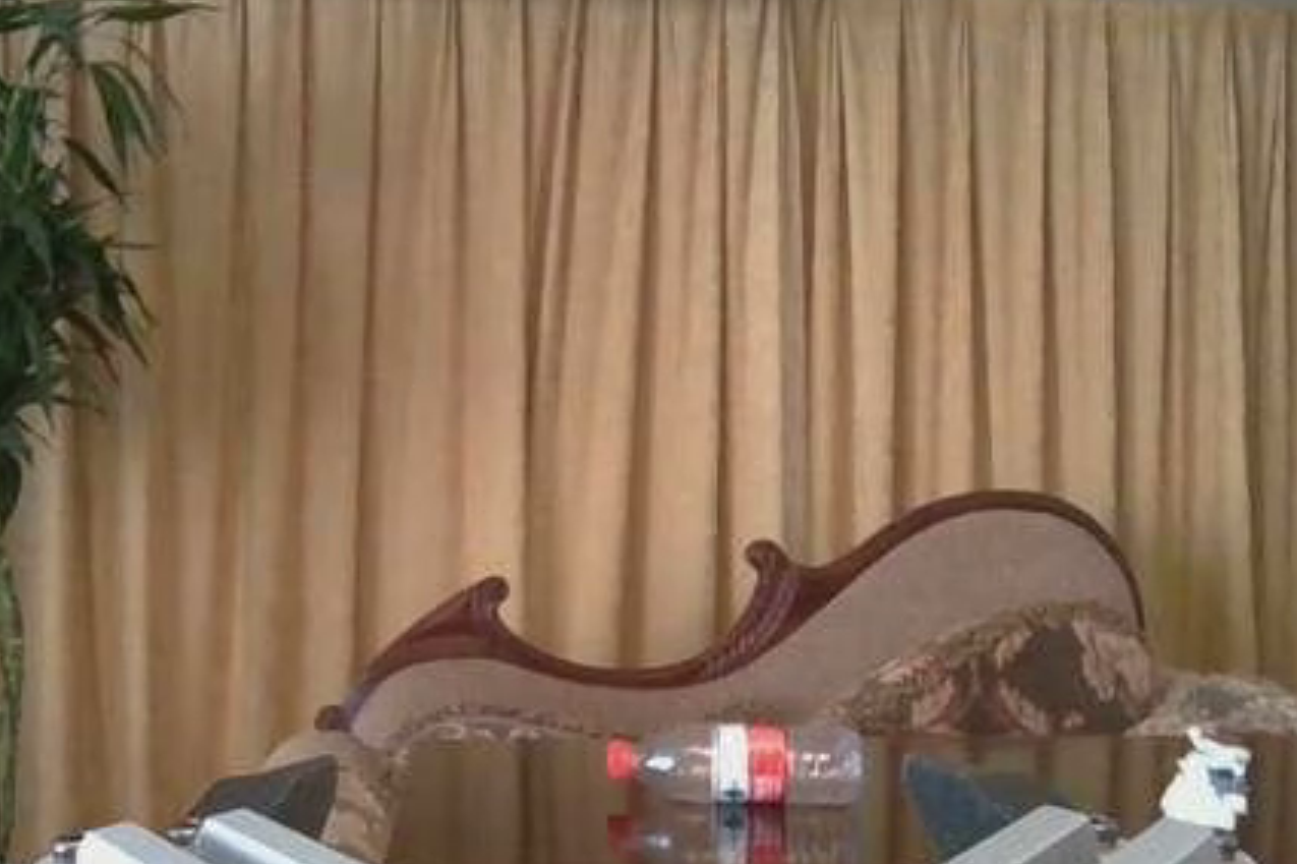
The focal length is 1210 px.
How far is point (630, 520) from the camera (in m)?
3.014
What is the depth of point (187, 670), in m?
2.906
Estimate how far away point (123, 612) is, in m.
2.835
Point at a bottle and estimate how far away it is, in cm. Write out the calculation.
Pixel: (697, 761)
Endpoints: (608, 758), (861, 766)
Size in the image = √((861 - 608)² + (766 - 758)²) = 253 px
Physical size ≈ 20.8 cm
Depth = focal length · physical size / size in the image = 1210 · 20.8 / 253 = 99.5 cm
